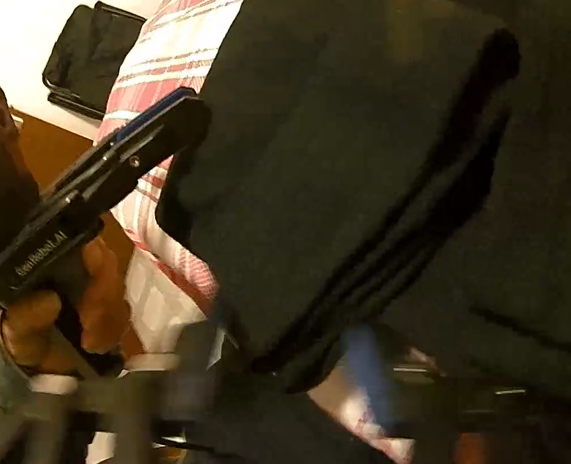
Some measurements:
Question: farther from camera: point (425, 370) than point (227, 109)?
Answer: no

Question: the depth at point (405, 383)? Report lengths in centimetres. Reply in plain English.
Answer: Somewhere near 7.0 cm.

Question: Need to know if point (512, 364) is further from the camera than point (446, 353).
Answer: no

